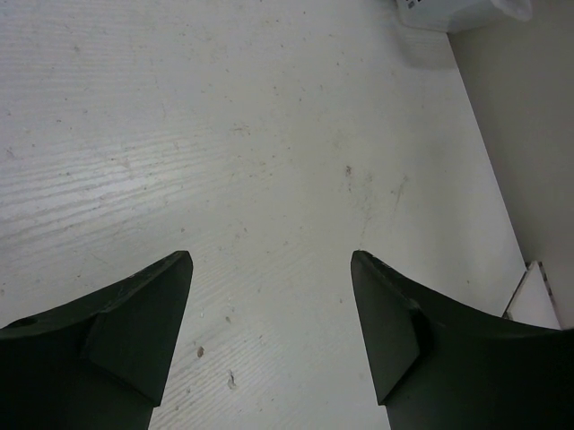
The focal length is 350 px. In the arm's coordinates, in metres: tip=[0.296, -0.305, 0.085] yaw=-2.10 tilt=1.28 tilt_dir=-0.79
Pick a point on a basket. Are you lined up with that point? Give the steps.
Basket: pixel (430, 14)
Spot straight below the gripper: (192, 277)
Gap right in the image ≈ 0.265 m
Gap up in the image ≈ 0.337 m
Image right, in the arm's axes = (cos(yaw), sin(yaw)) = (cos(-2.10), sin(-2.10)) = (-0.505, -0.863)
Image up, in the arm's axes = (-sin(yaw), cos(yaw)) = (0.863, -0.505)
Move = gap right × image right + gap up × image up = 0.265 × (-0.505, -0.863) + 0.337 × (0.863, -0.505) = (0.157, -0.399) m
Target = tip + move = (0.296, -0.305) + (0.157, -0.399) = (0.453, -0.704) m
Distance to move = √(0.157² + (-0.399)²) = 0.429 m
Lined up (within 0.02 m)? 0.429 ≥ 0.02, so no
